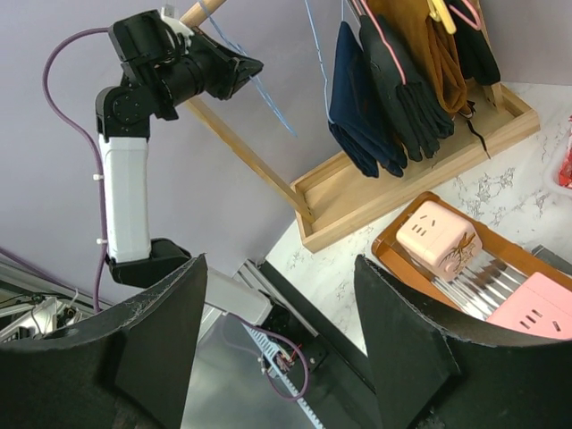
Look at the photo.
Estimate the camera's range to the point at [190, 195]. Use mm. It's roughly 890 mm from the lens.
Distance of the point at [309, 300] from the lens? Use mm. Roughly 841 mm.
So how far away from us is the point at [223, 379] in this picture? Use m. It's about 0.871 m away.
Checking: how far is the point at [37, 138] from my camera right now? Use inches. 26.9 in, roughly.
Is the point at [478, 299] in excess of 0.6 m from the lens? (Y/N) N
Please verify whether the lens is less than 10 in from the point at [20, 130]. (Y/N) N
